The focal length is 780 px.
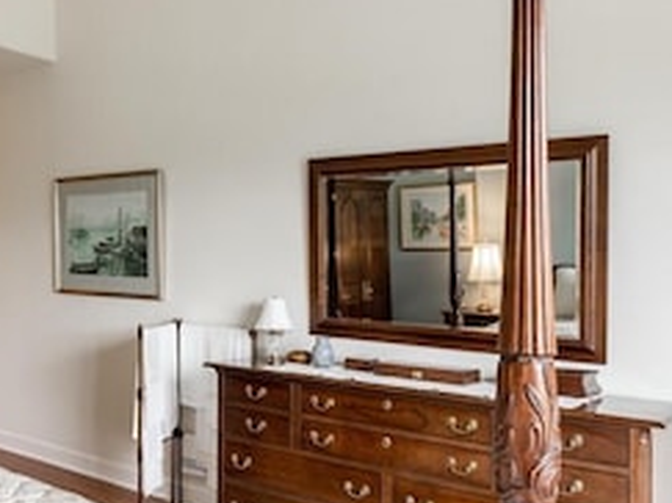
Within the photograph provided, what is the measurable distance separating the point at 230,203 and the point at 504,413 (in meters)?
2.66

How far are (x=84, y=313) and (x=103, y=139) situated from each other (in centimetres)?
104

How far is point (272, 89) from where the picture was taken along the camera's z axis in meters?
3.77

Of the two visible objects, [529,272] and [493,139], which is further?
[493,139]

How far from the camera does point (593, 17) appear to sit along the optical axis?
308cm

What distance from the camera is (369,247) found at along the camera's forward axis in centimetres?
346

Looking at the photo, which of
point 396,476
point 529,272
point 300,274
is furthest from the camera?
point 300,274

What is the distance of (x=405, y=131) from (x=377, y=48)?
39 centimetres

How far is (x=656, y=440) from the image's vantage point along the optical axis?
2608 mm

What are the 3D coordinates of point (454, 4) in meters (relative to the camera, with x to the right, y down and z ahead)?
(0.42, -0.98, 3.34)

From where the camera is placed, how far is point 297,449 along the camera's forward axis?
313cm

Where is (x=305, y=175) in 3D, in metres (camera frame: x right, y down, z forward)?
(-0.17, -0.35, 3.66)

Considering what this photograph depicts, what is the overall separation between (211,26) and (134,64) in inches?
22.6

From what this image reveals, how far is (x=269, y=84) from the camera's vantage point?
378 cm

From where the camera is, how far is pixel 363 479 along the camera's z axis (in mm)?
2967

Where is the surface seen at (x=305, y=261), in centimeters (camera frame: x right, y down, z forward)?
(-17, 5, 364)

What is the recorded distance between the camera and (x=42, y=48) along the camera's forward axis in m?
4.53

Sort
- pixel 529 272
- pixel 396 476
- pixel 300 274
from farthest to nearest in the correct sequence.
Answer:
1. pixel 300 274
2. pixel 396 476
3. pixel 529 272

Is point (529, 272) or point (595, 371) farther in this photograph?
point (595, 371)

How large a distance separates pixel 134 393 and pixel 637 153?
8.84 feet

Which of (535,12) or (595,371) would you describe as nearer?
(535,12)

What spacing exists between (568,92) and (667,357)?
987 mm

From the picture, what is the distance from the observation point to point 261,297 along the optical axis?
12.4ft
